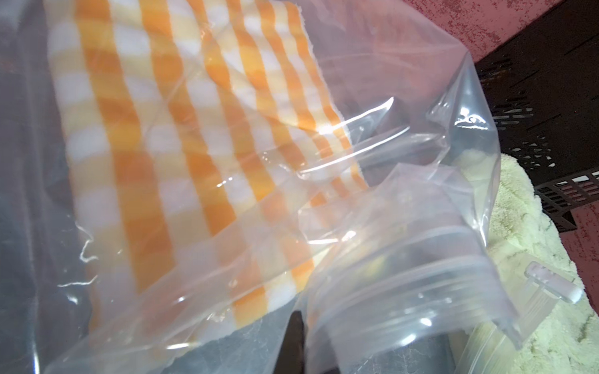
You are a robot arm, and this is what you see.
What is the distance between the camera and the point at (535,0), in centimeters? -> approximately 40.1cm
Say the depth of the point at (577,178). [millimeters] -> approximately 361mm
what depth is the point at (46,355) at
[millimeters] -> approximately 143mm
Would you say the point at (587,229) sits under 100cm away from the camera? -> yes
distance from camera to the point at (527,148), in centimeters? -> approximately 39.9cm
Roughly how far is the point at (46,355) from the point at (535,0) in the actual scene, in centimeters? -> approximately 66.9cm
